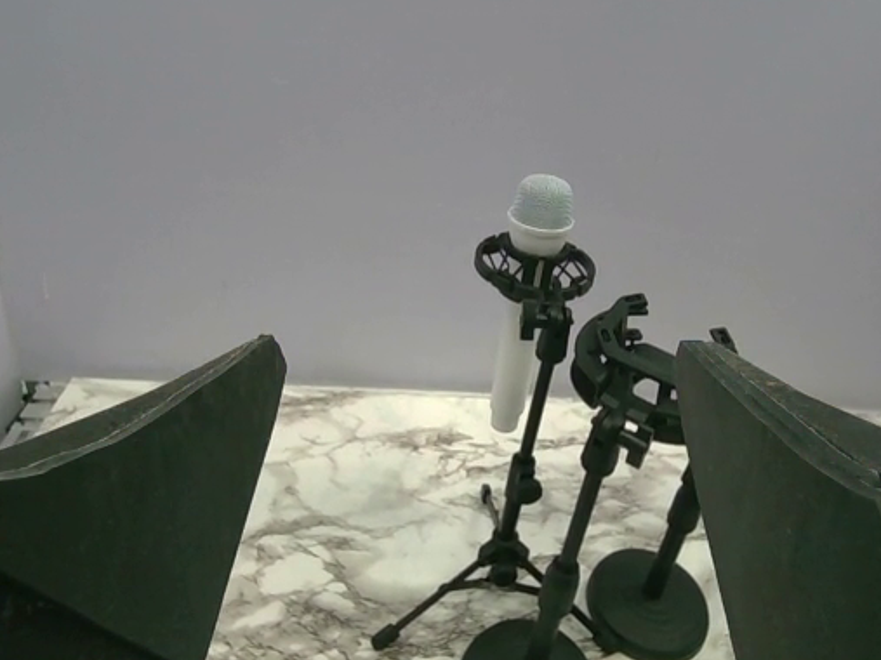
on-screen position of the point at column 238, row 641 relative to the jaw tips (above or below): below
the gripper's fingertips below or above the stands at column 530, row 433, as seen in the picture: above
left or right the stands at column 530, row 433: right
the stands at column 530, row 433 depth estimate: 0.508 m
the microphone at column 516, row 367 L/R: right
